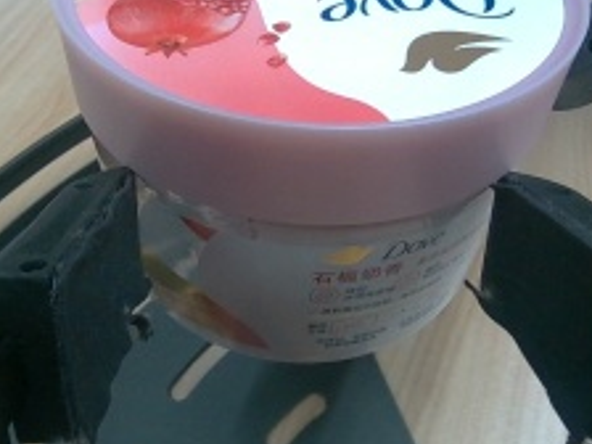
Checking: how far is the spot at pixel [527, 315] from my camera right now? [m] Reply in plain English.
From where the picture was taken, the spot at pixel [527, 315] is about 0.08 meters away.

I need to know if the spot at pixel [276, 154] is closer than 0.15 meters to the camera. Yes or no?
Yes.

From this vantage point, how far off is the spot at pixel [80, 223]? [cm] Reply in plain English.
The distance from the camera to the spot at pixel [80, 223] is 7 centimeters.

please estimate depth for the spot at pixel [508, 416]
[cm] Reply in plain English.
Along the camera's viewing axis, the spot at pixel [508, 416] is 20 centimeters out.

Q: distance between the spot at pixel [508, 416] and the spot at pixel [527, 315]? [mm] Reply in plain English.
The vector from the spot at pixel [508, 416] to the spot at pixel [527, 315] has a length of 137 millimeters.

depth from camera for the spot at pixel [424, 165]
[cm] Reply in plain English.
The spot at pixel [424, 165] has a depth from the camera of 7 centimeters.

